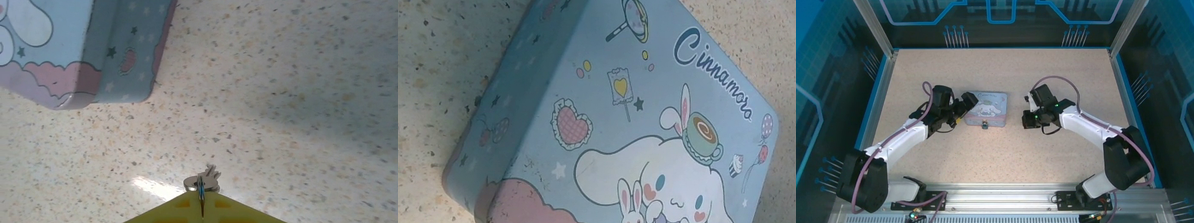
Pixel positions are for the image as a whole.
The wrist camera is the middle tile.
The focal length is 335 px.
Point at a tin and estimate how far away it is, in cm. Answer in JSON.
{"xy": [628, 131], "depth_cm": 14.5}
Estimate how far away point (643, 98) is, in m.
0.148
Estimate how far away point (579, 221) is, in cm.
13.1
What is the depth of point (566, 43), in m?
0.122
